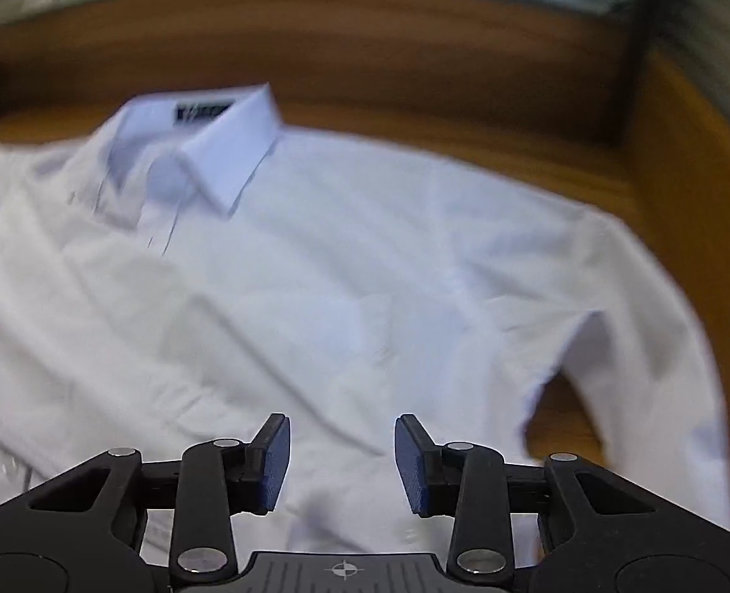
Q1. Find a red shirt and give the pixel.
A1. no red shirt in this image

Q2. Find a crisp white shirt and give the pixel.
A2. <325, 274>

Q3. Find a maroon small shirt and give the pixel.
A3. no maroon small shirt in this image

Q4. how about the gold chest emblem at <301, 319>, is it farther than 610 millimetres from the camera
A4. gold chest emblem not visible

